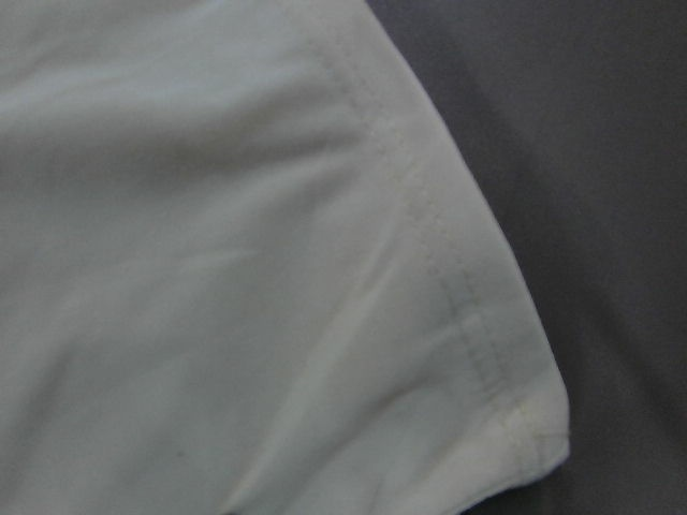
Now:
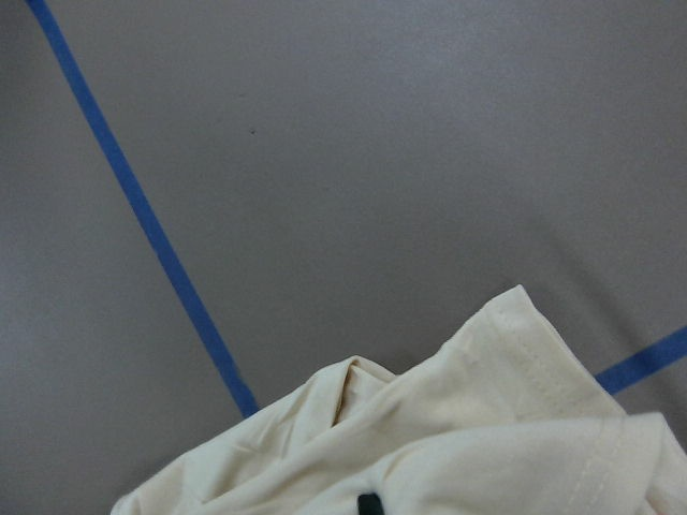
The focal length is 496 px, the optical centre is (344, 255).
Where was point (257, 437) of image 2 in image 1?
out of view
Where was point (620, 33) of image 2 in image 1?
out of view
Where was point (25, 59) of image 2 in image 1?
out of view
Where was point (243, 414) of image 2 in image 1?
out of view
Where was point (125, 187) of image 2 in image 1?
out of view
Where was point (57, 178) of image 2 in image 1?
out of view
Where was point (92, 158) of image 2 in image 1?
out of view
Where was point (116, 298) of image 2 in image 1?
out of view
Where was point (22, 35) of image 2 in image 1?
out of view
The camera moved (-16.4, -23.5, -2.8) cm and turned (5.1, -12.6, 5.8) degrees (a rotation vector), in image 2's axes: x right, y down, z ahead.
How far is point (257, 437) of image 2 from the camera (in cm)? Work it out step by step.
In image 1: out of view, so can't triangulate
Estimated depth ≈ 23.1 cm
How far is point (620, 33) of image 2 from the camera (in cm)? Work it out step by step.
In image 1: out of view, so can't triangulate
Estimated depth ≈ 21.2 cm
